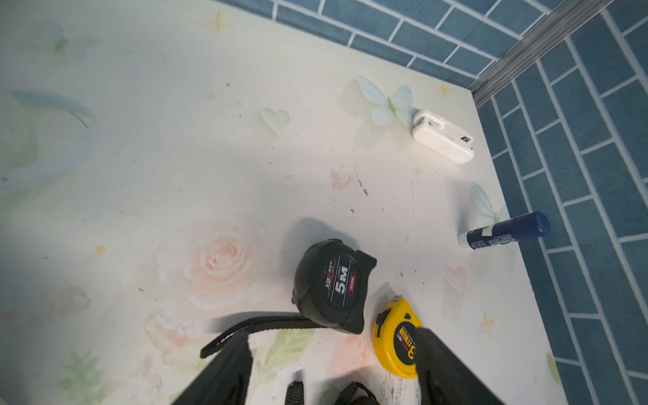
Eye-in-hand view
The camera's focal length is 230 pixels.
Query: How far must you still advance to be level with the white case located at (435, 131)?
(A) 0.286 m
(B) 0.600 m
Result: A
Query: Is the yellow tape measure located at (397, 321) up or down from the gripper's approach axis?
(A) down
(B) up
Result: A
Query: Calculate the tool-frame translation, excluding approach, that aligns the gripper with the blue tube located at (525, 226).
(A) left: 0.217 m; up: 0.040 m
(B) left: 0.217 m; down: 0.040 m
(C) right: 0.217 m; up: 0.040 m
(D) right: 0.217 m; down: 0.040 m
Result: D
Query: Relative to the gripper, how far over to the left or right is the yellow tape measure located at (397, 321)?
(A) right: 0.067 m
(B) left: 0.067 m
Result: A
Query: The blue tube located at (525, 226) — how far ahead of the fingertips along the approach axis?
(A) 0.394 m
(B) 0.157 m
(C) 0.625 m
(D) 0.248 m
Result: B
